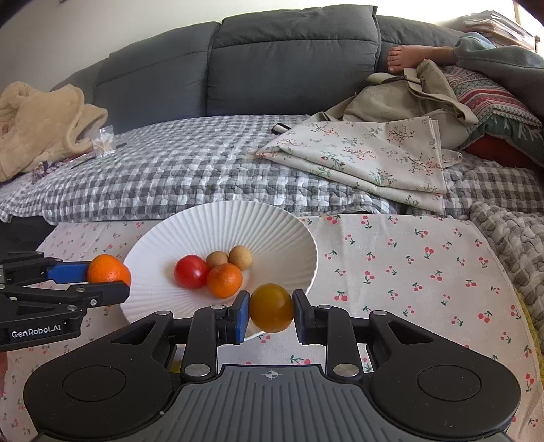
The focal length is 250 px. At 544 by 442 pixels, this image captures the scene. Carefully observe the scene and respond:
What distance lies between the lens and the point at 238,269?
0.250 m

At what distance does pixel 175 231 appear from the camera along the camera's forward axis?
0.311m

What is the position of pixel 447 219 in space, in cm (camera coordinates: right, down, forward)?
(24.2, -2.1, 29.2)

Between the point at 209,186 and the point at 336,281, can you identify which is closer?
the point at 336,281

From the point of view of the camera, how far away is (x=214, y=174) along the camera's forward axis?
39.4 cm

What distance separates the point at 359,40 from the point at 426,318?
814 millimetres

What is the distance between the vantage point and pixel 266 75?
2.263 ft

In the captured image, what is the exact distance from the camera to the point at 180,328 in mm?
85

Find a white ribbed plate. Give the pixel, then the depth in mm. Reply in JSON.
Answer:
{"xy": [204, 224], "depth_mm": 323}

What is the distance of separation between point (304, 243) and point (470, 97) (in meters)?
0.478

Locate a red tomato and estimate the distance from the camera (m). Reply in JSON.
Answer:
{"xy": [191, 271], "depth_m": 0.254}

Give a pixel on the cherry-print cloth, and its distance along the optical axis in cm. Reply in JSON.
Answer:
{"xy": [408, 265], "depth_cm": 26.4}

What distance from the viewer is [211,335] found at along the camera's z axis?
2.95 inches

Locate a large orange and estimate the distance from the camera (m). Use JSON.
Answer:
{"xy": [108, 269], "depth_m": 0.172}

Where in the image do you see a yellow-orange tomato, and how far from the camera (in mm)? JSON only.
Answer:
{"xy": [271, 308], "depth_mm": 123}

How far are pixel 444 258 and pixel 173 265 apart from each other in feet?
1.068

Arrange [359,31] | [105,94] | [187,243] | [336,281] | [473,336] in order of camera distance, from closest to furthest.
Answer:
[473,336], [336,281], [187,243], [359,31], [105,94]

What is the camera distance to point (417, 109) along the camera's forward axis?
46.4 centimetres

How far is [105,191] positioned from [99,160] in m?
0.199

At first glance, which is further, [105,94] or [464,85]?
[105,94]

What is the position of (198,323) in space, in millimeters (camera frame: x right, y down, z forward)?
(-26, 31, 82)

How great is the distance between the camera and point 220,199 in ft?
1.208
